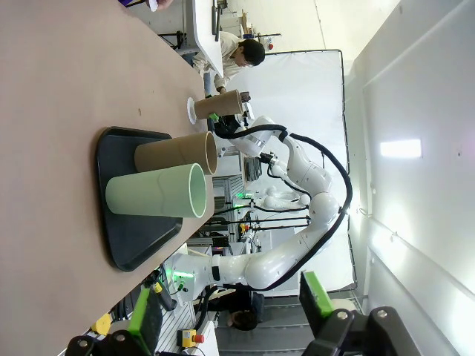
Question: Of the right or left border of the picture, which does the mint green cup sit nearer to?
Answer: left

Question: Say someone nudges the mint green cup straight toward the middle of the picture. Would it slide left or right?
Answer: right

